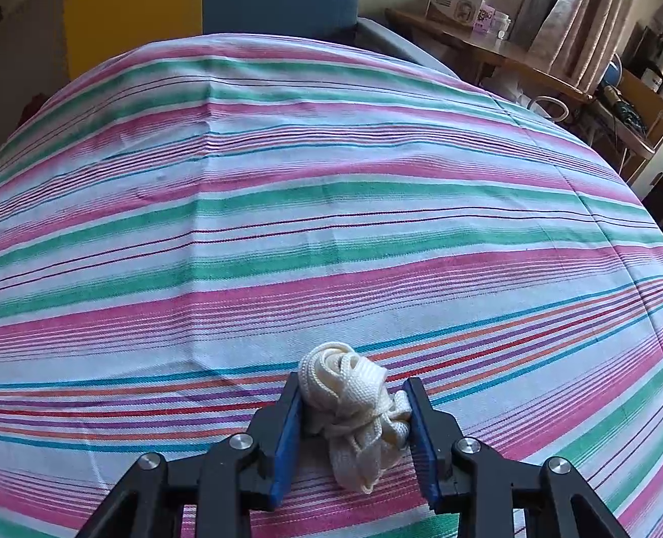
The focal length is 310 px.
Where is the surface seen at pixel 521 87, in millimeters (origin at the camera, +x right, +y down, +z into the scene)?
(504, -524, 635)

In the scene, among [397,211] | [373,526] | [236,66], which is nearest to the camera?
[373,526]

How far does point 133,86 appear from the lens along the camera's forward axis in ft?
0.692

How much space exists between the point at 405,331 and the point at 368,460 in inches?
2.51

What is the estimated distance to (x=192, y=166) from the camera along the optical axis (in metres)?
0.192

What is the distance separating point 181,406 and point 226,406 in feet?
0.066

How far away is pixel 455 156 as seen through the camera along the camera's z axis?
0.226m

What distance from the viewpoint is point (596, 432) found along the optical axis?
0.105 m

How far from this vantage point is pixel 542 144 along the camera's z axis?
0.925 ft

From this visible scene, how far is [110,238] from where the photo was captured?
0.506ft

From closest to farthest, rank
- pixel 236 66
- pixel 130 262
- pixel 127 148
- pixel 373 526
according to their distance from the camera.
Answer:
1. pixel 373 526
2. pixel 130 262
3. pixel 127 148
4. pixel 236 66

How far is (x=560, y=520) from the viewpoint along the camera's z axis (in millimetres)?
38

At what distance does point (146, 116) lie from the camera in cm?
21.4

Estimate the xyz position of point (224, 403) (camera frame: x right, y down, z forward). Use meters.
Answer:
(-0.044, 0.053, 0.111)

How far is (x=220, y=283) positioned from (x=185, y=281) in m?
0.019

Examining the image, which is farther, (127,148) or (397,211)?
(127,148)

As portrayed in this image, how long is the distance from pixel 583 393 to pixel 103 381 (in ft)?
0.805

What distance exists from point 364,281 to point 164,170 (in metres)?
0.160

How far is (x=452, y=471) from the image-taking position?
0.065m

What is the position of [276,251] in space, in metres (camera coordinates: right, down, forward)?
(-0.028, -0.009, 0.157)

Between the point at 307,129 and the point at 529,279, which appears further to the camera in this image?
the point at 307,129

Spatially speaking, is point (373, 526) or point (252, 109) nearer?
point (373, 526)

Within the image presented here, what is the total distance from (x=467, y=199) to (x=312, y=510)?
7.92 inches
